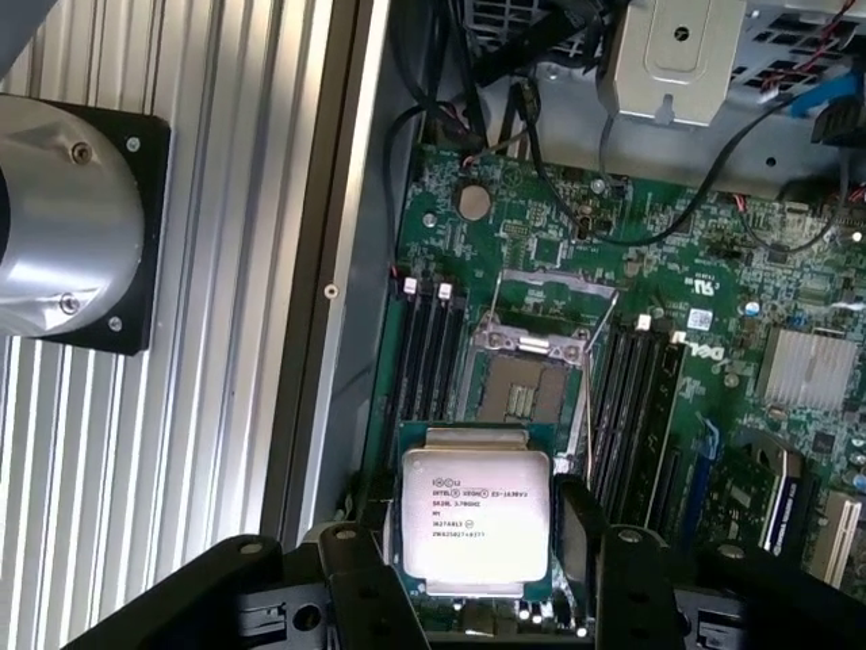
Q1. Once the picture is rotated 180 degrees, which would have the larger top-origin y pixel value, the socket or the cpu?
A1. the socket

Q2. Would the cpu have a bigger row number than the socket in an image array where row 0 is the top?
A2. yes

